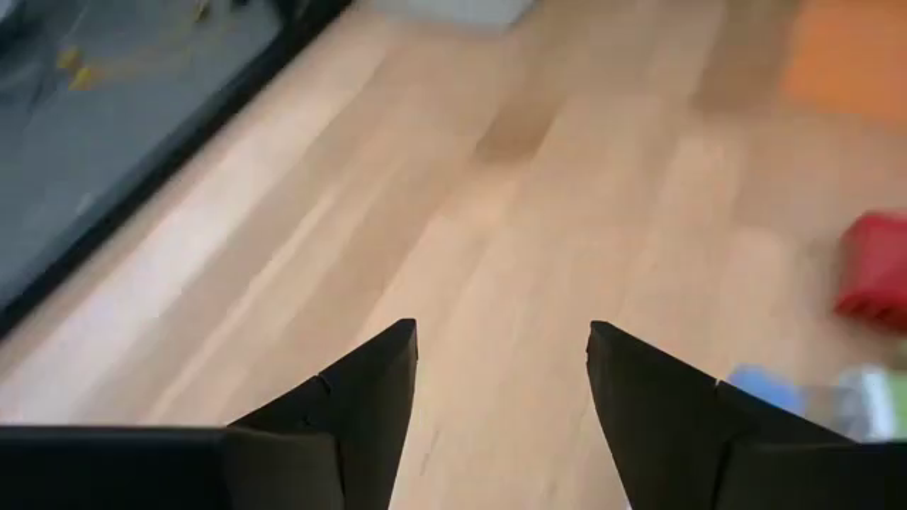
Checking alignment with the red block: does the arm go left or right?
For the red block, it's right.
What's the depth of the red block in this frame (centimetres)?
About 22.8 centimeters.
